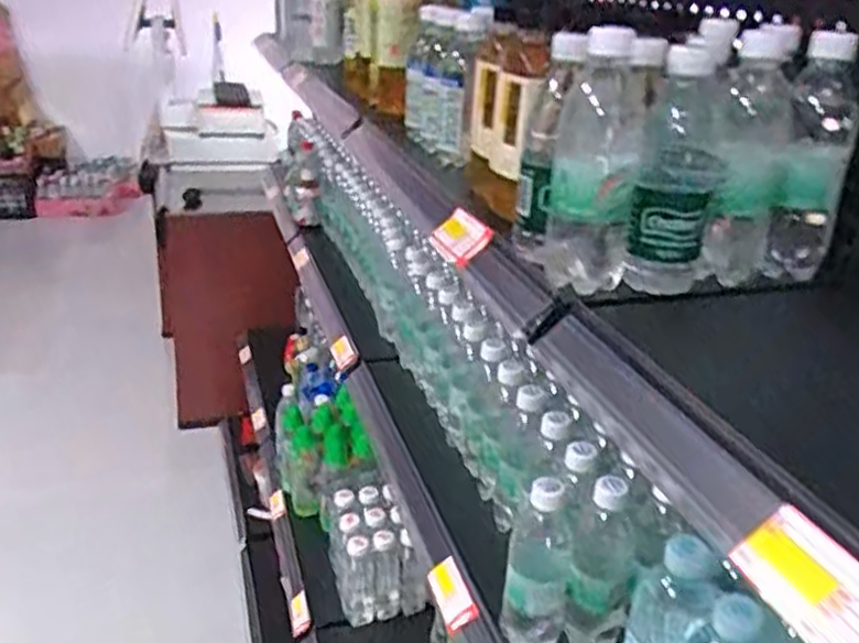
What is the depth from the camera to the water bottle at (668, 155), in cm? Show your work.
Edge pixels: (704, 48), (655, 294)
Physical span parallel to the image plane ~ 18.3 cm
Span in pixels = sqrt((704 - 655)**2 + (294 - 48)**2) = 251 px
Focal length ~ 800 px
Distance from the camera = focal length * physical span / span in pixels = 800 * 18.3 / 251 = 58.3 cm
